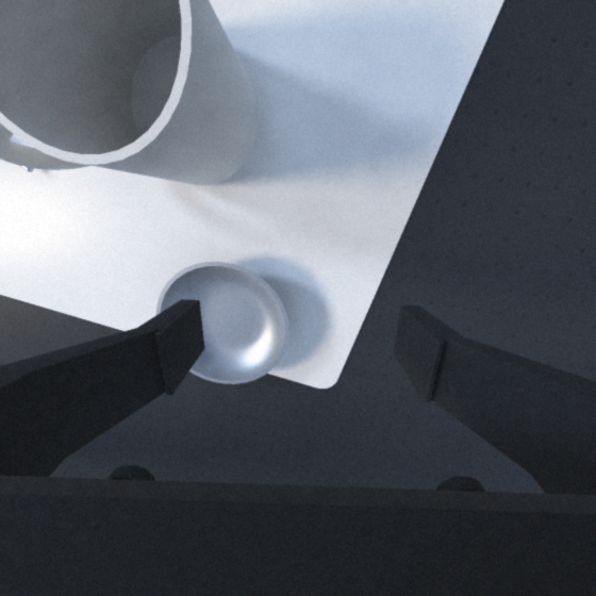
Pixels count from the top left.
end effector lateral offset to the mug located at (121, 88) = Left 0.103 meters.
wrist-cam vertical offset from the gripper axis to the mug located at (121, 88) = Up 0.113 meters.
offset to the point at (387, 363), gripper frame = Right 0.072 meters, down 0.073 meters, forward 0.085 meters.
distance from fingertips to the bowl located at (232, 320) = 0.107 meters.
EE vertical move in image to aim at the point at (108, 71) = Up.
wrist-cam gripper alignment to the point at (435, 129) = Right 0.081 meters, up 0.093 meters.
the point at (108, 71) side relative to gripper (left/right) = Left.
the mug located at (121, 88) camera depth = 0.146 meters.
